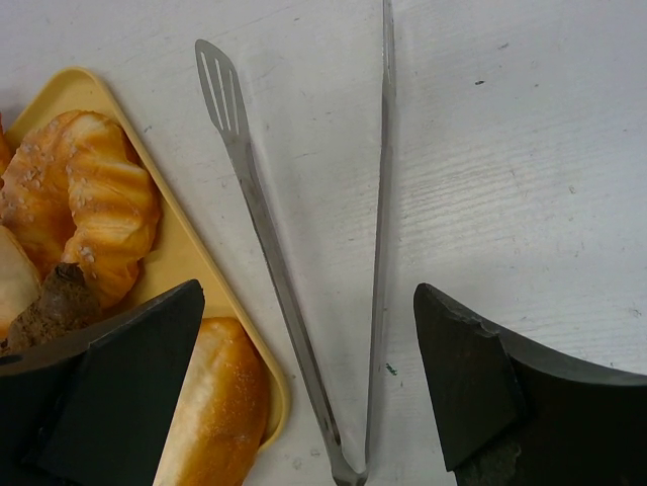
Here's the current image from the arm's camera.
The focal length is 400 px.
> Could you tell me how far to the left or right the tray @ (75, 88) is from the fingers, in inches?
7.3 inches left
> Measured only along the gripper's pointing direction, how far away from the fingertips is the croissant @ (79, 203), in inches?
3.8 inches
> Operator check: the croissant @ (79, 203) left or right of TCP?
Left
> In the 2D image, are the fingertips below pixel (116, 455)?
No
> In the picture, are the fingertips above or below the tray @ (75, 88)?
Below
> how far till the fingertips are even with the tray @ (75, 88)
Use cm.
20.2 centimetres
